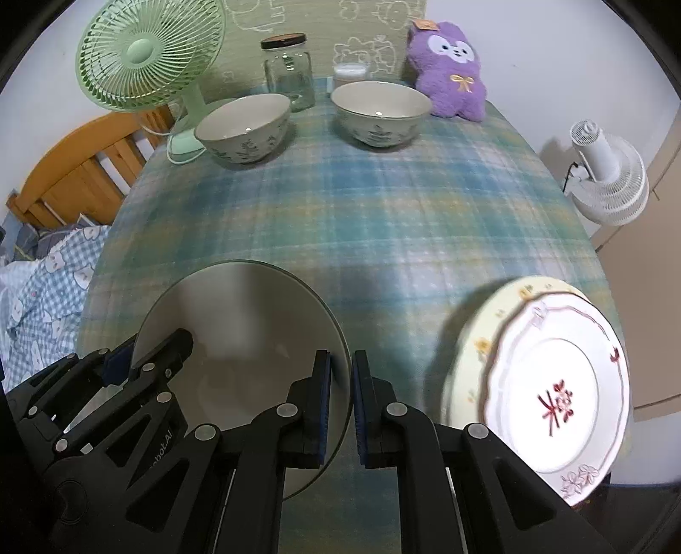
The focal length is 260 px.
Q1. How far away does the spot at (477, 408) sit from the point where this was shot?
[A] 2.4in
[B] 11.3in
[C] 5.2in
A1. [C] 5.2in

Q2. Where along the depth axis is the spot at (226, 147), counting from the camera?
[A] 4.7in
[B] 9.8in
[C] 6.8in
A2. [B] 9.8in

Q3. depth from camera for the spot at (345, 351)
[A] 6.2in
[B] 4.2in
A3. [B] 4.2in

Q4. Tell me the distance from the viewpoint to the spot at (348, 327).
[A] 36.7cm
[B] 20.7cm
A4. [B] 20.7cm

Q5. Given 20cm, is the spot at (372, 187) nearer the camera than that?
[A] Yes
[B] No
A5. [B] No

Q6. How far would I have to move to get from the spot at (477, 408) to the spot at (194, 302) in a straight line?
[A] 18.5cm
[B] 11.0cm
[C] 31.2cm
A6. [A] 18.5cm

